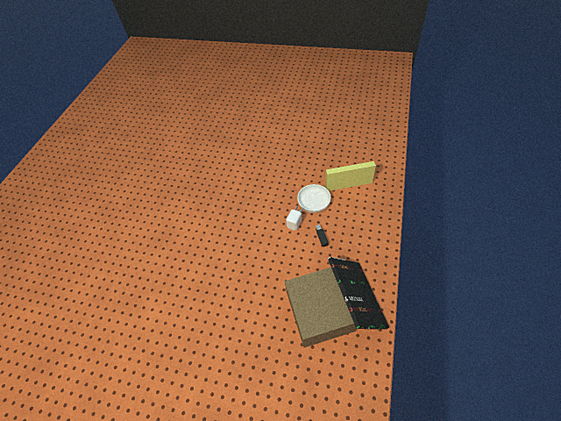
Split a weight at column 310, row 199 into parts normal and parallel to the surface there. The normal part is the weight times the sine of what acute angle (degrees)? 90°
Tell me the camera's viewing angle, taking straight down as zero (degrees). 36°
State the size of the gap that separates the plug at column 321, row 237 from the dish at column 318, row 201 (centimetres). 2.9 cm
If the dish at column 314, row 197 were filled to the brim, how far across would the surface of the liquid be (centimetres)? 6.7 cm
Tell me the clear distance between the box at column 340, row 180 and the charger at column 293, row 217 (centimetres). 7.9 cm
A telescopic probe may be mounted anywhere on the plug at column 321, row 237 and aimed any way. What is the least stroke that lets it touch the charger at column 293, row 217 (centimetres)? 3.3 cm
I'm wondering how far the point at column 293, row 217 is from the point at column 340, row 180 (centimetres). 13.8 cm
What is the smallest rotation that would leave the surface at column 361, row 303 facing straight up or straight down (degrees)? 45°
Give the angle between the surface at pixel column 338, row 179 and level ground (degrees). 90°
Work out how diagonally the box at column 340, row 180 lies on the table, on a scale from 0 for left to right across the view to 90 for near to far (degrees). 9°
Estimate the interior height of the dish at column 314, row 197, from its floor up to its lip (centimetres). 1.5 cm
